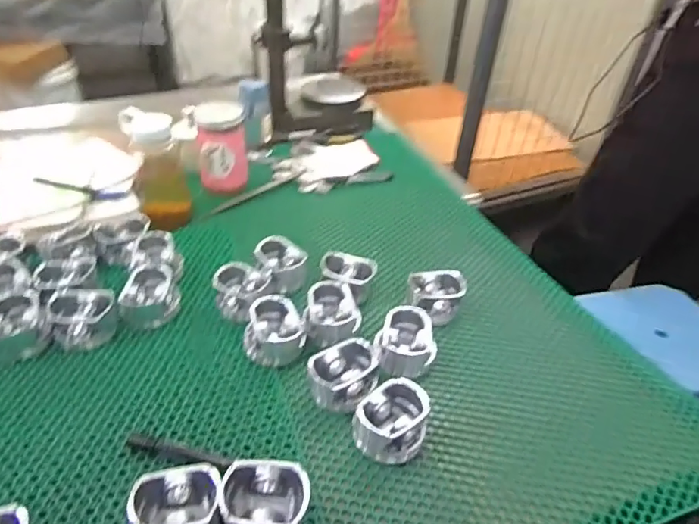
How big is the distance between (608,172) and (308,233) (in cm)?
71.8

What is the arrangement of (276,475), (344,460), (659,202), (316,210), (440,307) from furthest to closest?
(659,202) → (316,210) → (440,307) → (344,460) → (276,475)

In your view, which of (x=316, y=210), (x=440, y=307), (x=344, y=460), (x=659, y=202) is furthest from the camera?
(x=659, y=202)

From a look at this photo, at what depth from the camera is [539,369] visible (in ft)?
2.164

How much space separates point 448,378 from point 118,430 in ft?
1.255

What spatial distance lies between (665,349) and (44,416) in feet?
3.576

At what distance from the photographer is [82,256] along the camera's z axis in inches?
28.26

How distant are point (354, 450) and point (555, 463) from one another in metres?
0.216

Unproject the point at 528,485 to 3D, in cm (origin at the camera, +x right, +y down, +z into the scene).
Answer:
(18.3, 22.8, 52.9)

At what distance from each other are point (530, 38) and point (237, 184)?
1006mm

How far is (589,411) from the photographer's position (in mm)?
603

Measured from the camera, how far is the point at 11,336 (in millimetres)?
588

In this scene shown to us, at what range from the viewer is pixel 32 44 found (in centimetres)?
202.2

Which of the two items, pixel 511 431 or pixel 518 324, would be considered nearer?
pixel 511 431

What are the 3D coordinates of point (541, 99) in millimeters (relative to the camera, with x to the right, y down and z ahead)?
(602, -511, 1627)

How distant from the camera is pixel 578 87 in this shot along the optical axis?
1.622 meters

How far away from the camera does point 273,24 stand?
102.9cm

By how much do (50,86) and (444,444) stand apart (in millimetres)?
2221

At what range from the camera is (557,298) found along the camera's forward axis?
77.6cm

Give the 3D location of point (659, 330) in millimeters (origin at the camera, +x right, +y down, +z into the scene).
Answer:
(636, 141, 1072)

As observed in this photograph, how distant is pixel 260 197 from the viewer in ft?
3.092

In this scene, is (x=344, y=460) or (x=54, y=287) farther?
(x=54, y=287)

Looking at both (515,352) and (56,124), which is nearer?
(515,352)
